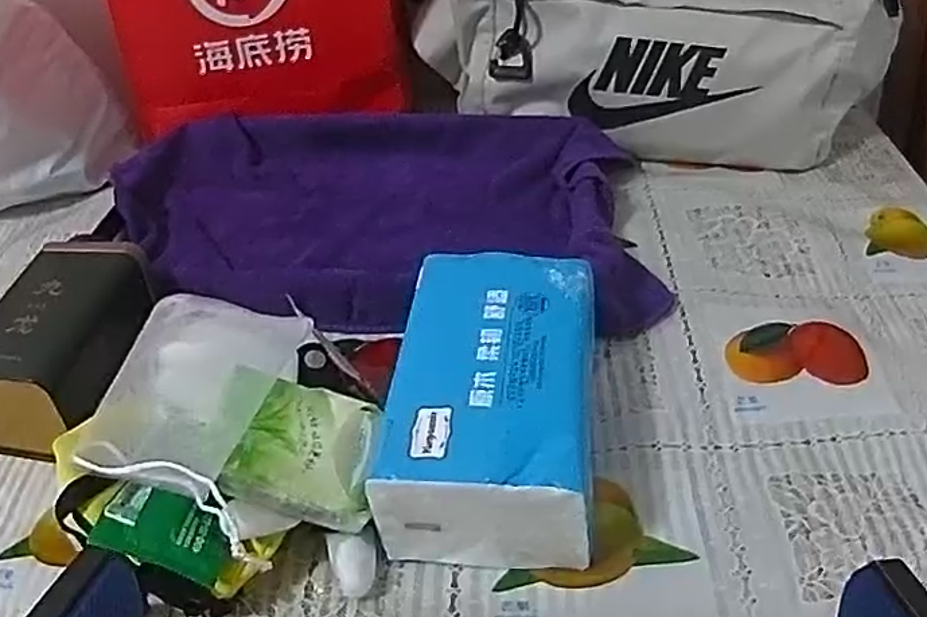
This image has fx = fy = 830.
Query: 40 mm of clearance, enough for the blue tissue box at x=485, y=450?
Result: No
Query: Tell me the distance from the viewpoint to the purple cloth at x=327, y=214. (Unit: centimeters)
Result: 57.5
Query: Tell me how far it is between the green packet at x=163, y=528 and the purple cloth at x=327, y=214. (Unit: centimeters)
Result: 30.9
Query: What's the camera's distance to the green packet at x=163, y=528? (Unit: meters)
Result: 0.313
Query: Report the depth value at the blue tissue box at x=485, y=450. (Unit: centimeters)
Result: 32.9
